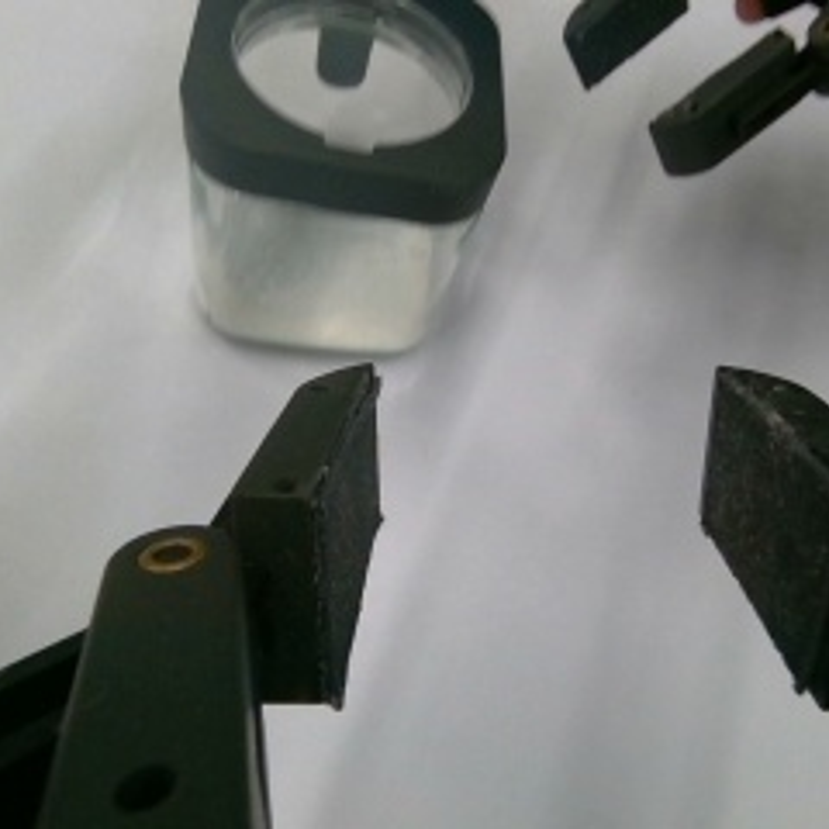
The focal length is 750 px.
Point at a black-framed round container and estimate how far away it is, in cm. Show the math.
Position in the image: (309, 250)
Edges: (191, 176), (495, 176)
Size in the image = 495 - 191 = 304 px
Actual size ~ 6.8 cm
Depth = focal length * actual size / size in the image = 750 * 6.8 / 304 = 16.8 cm
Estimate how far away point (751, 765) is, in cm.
21.2
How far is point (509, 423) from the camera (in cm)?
24.1
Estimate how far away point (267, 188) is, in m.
0.163
